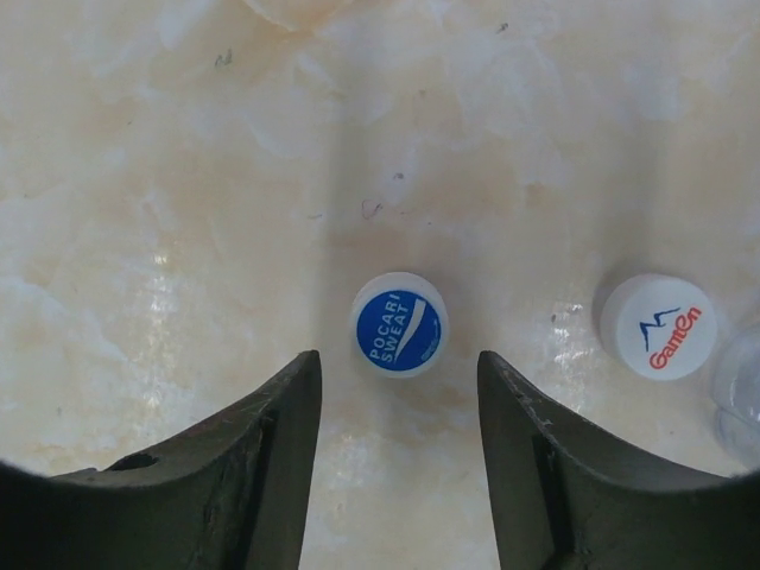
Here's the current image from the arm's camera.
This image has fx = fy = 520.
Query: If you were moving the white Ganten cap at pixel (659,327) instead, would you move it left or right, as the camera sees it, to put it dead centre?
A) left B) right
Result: A
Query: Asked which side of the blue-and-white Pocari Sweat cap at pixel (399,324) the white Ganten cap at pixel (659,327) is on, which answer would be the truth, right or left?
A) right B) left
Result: A
